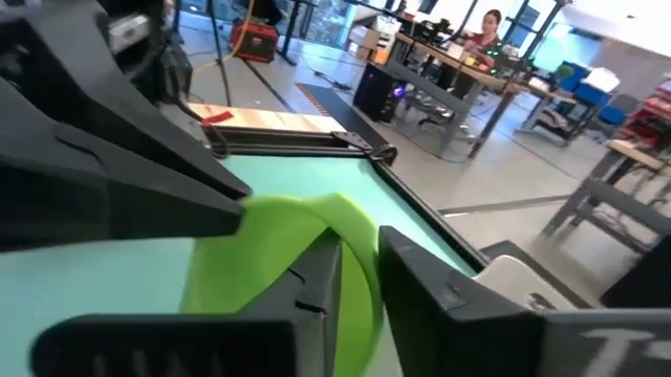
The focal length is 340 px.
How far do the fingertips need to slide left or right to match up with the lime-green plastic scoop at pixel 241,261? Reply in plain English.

The arm's lateral step to align the jaws with the lime-green plastic scoop at pixel 241,261 is 4 centimetres to the left.

